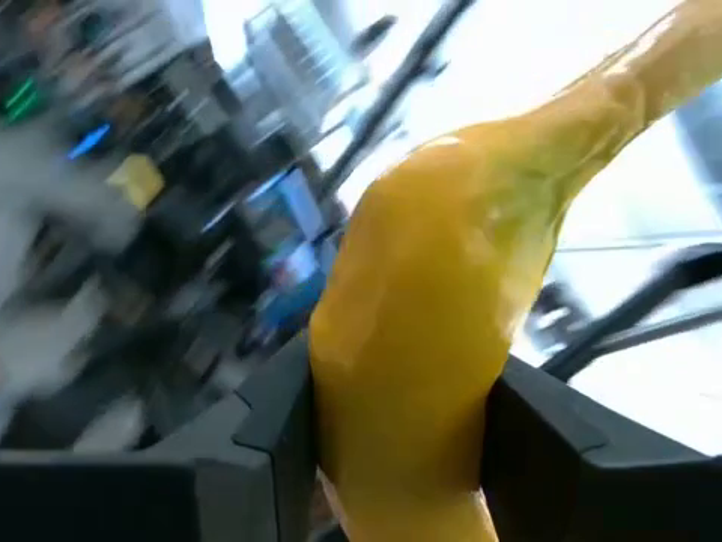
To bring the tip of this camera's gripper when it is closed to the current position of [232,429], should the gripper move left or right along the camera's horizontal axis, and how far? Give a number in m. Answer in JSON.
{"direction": "left", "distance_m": 0.023}

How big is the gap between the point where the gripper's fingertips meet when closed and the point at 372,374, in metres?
0.03

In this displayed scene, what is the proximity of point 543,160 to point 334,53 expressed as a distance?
4.18 meters

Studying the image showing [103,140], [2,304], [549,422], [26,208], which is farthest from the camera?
[103,140]

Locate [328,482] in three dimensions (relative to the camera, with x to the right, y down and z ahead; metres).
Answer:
(-0.006, 0.039, 0.088)

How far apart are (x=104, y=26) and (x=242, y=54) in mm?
1188

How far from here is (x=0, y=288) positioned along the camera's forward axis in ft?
8.03

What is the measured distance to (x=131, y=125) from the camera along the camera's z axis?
4.42m

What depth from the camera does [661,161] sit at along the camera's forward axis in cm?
241.4

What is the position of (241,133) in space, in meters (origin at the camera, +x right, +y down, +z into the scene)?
(-1.160, -1.328, 4.669)

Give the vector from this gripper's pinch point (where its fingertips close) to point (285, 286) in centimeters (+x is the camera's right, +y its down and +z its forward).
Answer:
(-28.0, 3.7, 162.9)

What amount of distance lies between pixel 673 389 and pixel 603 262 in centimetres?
81.4

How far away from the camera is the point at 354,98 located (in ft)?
12.84

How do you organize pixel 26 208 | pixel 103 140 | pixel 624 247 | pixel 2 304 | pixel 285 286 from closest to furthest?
1. pixel 285 286
2. pixel 2 304
3. pixel 624 247
4. pixel 26 208
5. pixel 103 140

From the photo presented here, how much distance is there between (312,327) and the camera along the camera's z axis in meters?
0.09

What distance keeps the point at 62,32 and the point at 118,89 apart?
1.914 ft

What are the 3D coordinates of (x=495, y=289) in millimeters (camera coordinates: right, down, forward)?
(21, 3, 77)

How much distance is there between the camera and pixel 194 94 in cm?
453.0

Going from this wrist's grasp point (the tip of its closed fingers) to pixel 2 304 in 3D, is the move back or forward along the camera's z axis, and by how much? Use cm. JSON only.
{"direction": "forward", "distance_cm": 225.0}

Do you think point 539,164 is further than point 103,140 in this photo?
No

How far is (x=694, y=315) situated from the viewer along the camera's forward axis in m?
0.65

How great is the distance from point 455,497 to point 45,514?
0.224 ft

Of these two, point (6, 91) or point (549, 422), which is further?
point (6, 91)

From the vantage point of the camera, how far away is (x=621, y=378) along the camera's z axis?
3168 mm

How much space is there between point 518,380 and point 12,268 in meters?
3.26

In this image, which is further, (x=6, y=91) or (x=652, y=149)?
(x=6, y=91)

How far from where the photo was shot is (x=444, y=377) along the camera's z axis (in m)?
0.08
